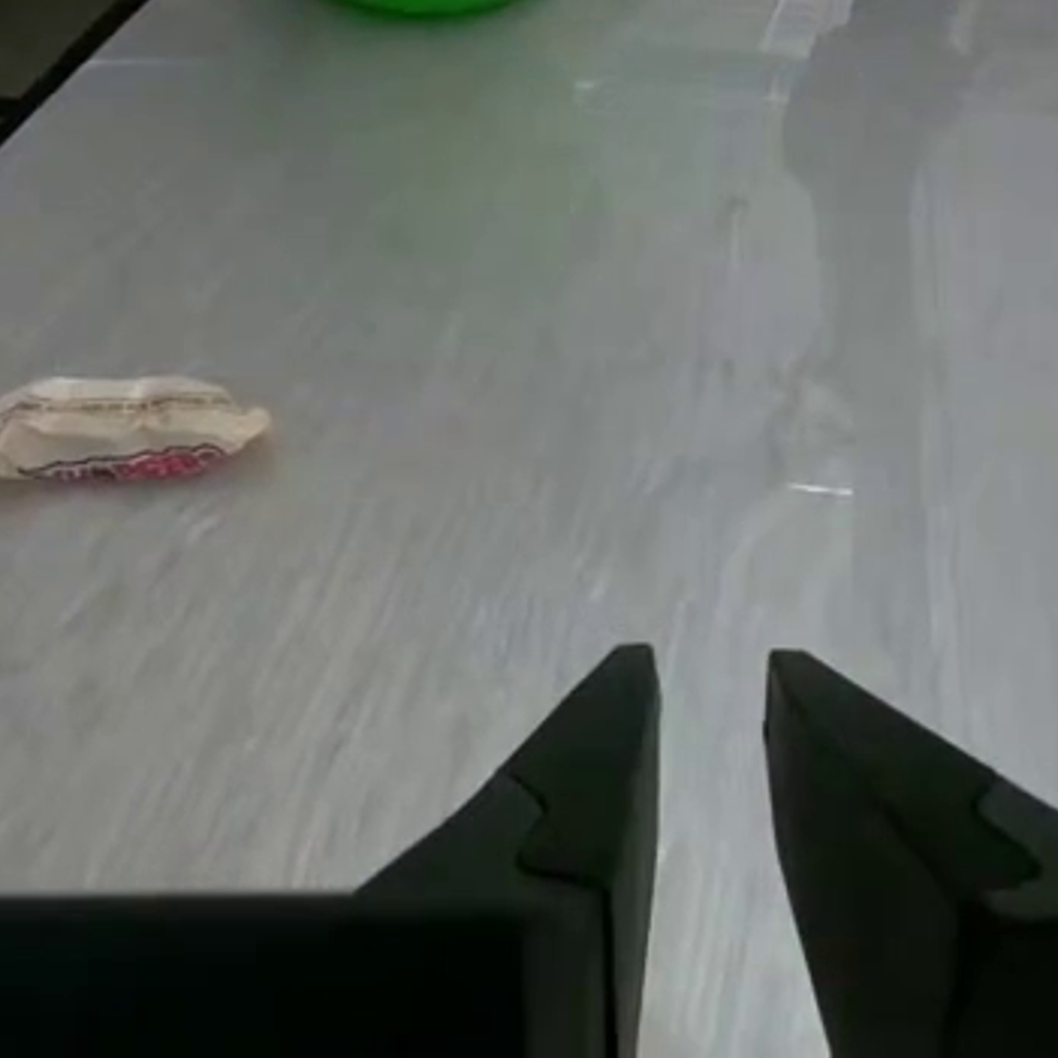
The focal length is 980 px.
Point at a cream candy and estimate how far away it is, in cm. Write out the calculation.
Pixel: (107, 429)
Edges: (110, 378), (110, 477)
Size in the image = 477 - 378 = 99 px
Actual size ≈ 2.6 cm
Distance = focal length * actual size / size in the image = 980 * 2.6 / 99 = 25.7 cm
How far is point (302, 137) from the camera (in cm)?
37.1
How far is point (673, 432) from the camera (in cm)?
28.1
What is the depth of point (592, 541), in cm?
25.7
